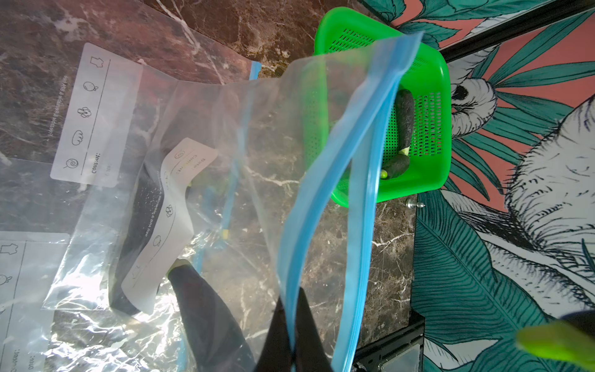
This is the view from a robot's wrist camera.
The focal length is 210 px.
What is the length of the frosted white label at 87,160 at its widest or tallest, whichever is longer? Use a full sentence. Tip to tip, the frosted white label at 87,160 measures about 13.9 cm.
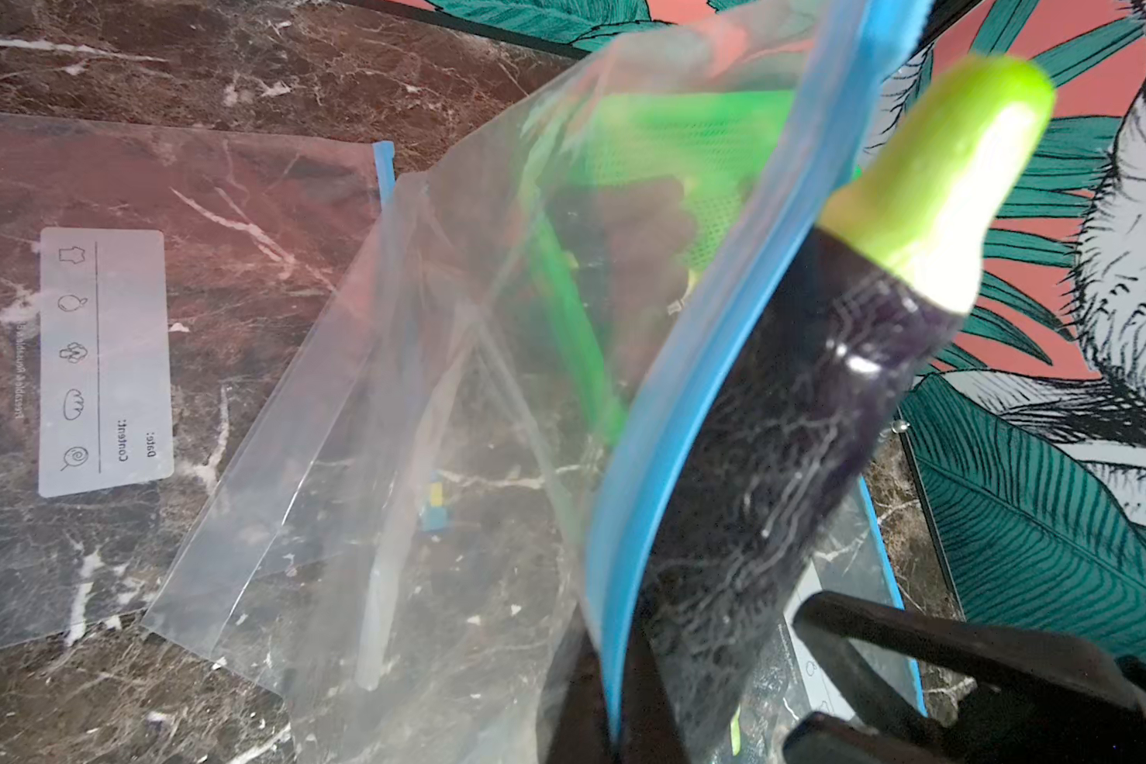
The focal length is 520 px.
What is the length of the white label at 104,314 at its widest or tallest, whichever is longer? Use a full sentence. Tip to tip, the white label at 104,314 measures about 13.8 cm.
